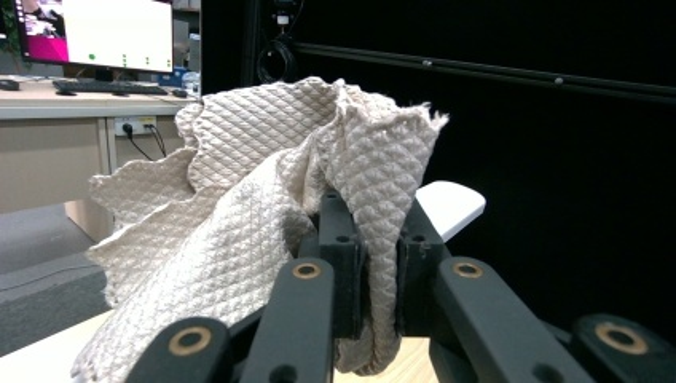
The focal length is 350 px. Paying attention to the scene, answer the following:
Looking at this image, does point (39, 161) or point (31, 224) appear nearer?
point (39, 161)

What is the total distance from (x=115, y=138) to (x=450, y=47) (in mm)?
1374

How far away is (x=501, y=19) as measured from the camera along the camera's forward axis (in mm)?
971

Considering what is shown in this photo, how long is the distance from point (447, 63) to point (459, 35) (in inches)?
3.32

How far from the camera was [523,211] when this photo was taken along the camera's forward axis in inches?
40.21

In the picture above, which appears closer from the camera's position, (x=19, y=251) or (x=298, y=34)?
(x=298, y=34)

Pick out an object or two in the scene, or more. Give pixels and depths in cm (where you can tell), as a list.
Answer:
- head bar [450, 203]: 20.2 cm
- cloth [255, 176]

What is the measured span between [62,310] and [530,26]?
1.85 metres

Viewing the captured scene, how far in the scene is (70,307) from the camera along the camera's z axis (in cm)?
132.5

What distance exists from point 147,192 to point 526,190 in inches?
42.06

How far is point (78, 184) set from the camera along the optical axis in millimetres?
1440

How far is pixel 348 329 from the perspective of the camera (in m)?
0.08

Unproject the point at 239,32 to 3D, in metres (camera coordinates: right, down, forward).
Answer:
(-0.394, -0.647, 1.397)

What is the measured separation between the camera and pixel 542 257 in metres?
1.01

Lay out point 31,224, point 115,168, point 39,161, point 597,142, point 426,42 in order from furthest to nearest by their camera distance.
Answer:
point 31,224 > point 115,168 > point 39,161 > point 426,42 > point 597,142

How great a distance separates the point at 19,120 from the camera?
122.2 cm

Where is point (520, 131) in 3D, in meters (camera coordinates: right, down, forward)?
(0.527, -0.174, 0.988)

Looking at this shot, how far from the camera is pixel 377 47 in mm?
1192
